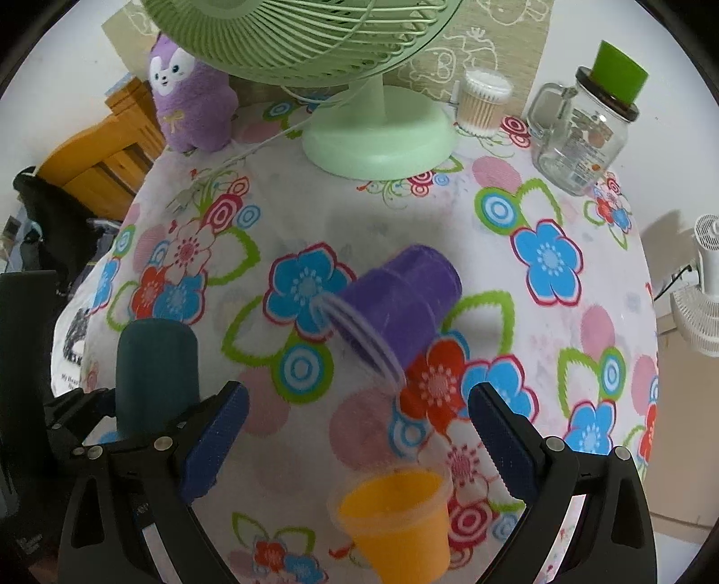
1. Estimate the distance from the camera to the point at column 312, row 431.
0.19 meters.
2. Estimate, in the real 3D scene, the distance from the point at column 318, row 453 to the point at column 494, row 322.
0.17 meters.
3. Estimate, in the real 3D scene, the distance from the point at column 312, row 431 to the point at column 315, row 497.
0.06 meters.
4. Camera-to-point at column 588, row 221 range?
0.22 meters.
